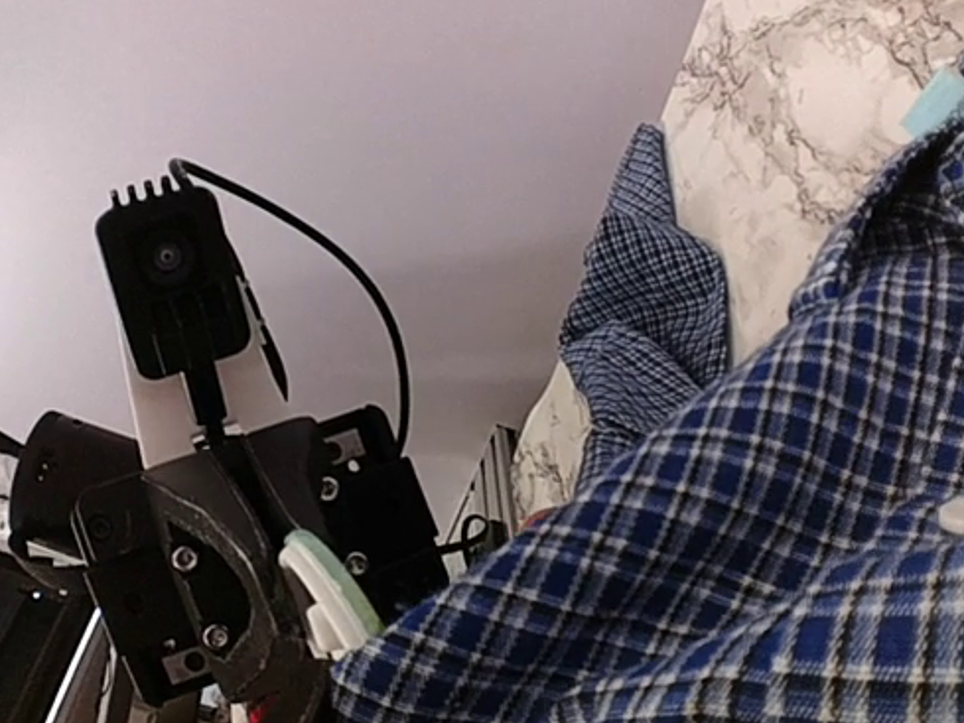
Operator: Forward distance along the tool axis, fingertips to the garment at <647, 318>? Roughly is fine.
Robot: 0.25 m
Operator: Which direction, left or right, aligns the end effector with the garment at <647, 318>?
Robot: right
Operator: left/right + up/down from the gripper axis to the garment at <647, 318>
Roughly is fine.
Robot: 0.10 m to the right, 0.05 m down
